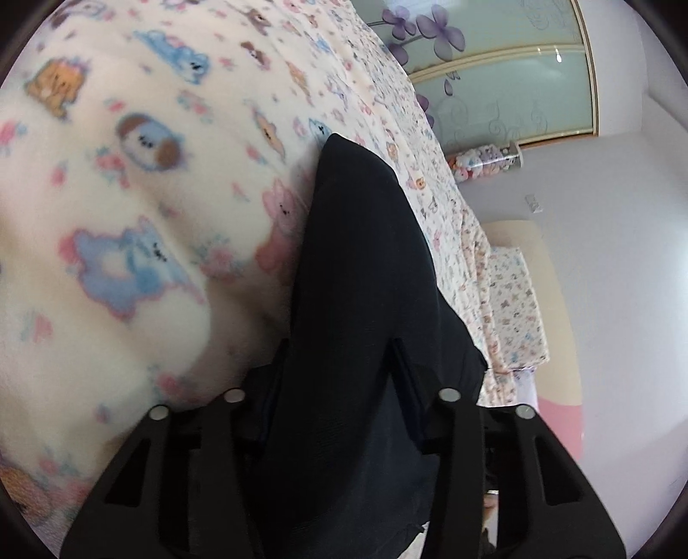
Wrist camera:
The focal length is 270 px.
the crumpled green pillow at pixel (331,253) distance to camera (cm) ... no crumpled green pillow in this image
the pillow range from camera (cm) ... 105.7
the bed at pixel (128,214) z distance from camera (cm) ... 5.5
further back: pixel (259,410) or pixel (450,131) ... pixel (450,131)
